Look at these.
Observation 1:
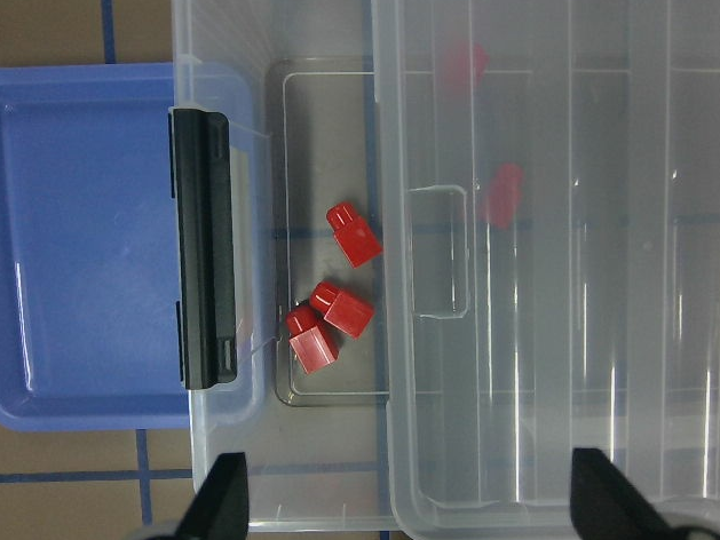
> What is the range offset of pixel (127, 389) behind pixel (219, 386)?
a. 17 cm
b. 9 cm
a.
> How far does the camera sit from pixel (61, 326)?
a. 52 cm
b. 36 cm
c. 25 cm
a.
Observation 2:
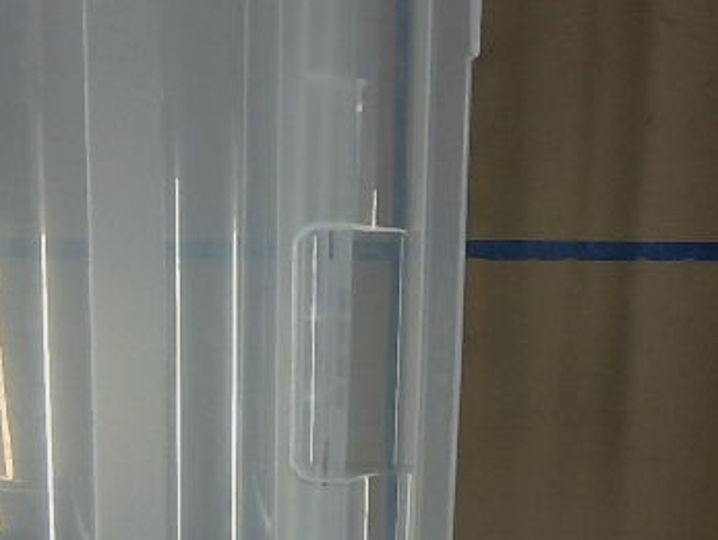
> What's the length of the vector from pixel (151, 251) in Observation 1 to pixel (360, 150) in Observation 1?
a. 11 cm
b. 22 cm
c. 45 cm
b.
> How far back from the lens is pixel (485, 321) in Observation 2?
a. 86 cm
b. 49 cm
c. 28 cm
b.
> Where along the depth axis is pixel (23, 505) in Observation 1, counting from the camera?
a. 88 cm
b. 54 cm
b.
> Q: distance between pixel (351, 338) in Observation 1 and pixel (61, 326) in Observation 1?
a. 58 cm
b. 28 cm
b.
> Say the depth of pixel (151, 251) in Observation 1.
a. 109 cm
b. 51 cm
b.
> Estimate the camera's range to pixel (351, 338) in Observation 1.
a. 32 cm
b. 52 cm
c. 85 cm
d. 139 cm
b.
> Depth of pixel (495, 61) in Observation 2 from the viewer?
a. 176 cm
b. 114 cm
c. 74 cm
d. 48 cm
d.
